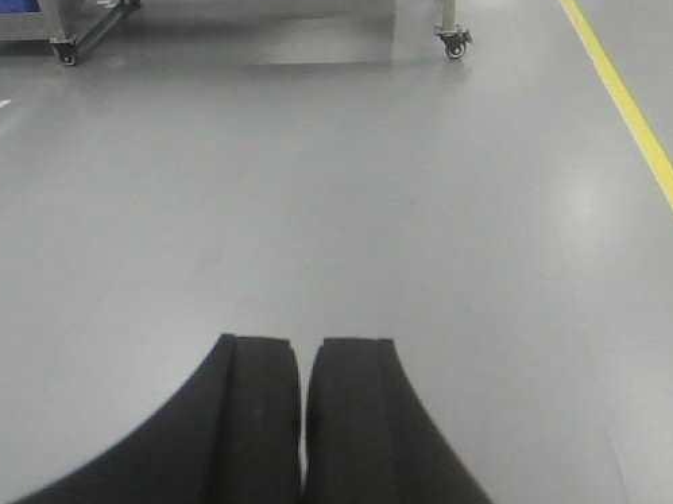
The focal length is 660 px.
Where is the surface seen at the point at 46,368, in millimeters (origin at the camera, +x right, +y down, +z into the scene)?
(-582, 235, 1324)

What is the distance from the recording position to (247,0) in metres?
3.077

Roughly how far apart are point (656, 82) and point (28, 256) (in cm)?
188.5

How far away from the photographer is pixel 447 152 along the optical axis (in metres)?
1.898

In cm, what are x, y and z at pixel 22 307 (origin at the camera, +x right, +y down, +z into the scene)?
(-70.2, 12.6, 146.6)

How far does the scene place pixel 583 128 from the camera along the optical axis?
195.0 cm

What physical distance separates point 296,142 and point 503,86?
71.4cm

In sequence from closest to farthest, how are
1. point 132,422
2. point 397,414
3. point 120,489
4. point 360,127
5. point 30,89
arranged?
point 120,489 → point 397,414 → point 132,422 → point 360,127 → point 30,89

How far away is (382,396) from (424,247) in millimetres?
1475

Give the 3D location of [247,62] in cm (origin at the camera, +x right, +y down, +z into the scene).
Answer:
(-33.7, -71.7, 250.2)

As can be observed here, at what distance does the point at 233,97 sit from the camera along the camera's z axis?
89.61 inches

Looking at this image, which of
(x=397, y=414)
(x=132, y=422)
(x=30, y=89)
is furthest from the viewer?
(x=30, y=89)

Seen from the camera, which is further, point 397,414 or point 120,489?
point 397,414

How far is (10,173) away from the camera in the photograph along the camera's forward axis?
1924 mm

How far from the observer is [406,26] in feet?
8.850

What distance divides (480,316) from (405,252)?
24.9 centimetres

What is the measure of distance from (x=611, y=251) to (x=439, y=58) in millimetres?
1165

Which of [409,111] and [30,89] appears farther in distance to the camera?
[30,89]

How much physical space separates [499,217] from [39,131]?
4.831 ft

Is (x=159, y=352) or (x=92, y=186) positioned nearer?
(x=159, y=352)

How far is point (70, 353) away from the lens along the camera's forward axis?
135.3cm

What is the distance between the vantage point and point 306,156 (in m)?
1.925

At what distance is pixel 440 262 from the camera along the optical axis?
152.0cm
